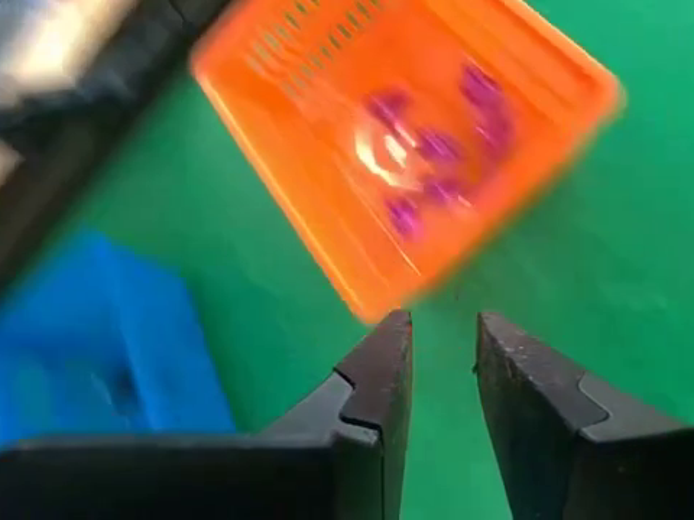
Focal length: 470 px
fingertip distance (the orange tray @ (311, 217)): 9.6 cm
